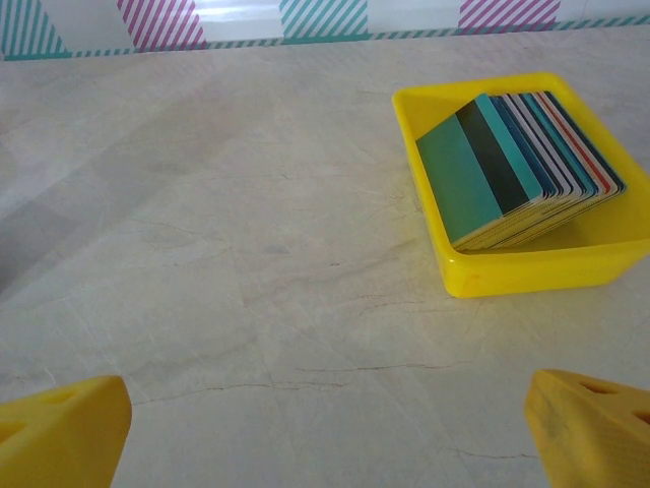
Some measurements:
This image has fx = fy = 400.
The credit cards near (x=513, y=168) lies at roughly 18.9 cm from the camera.
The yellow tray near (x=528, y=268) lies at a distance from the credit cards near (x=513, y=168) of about 5.2 cm.
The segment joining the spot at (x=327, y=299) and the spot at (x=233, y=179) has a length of 11.4 cm.
